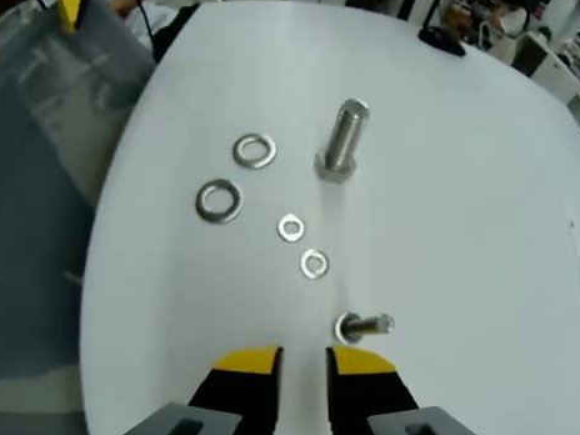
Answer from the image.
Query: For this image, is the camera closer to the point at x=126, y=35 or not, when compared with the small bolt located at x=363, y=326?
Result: no
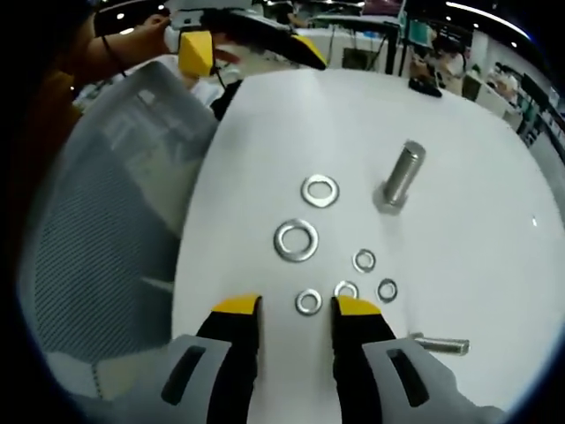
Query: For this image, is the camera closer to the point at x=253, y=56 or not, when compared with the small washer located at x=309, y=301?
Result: no
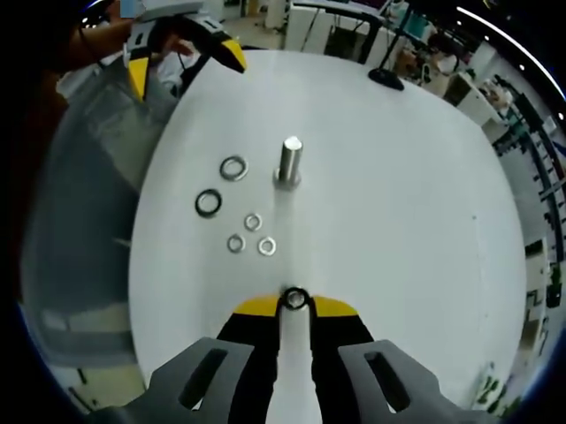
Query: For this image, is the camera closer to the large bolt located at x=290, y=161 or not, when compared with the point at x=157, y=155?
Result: yes
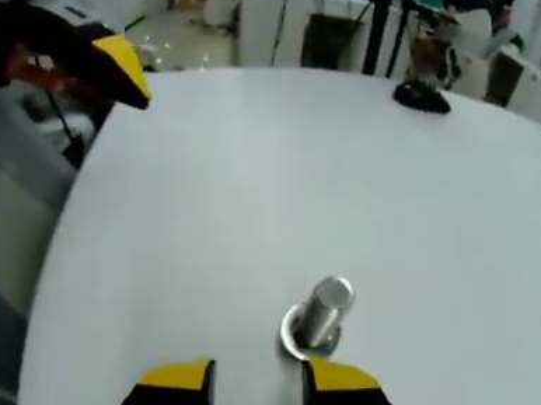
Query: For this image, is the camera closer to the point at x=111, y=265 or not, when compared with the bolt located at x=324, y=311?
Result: no
